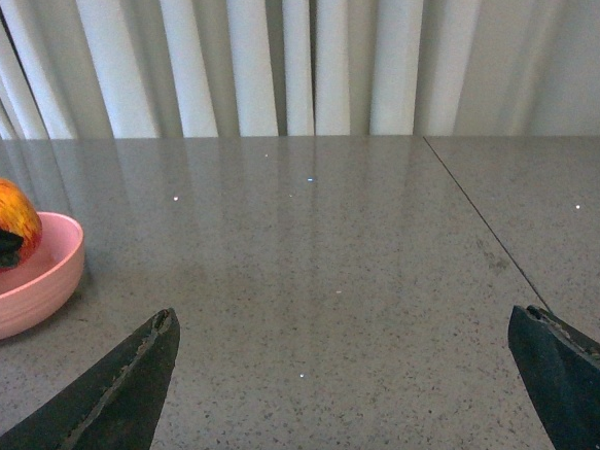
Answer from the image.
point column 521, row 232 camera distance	43.2 centimeters
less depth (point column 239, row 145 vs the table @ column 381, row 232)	the table @ column 381, row 232
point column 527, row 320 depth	9.1 centimeters
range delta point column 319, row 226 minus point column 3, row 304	18.2 centimeters
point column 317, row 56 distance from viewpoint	63.9 centimeters
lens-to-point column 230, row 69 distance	66.9 centimeters
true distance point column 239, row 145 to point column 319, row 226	28.5 centimeters
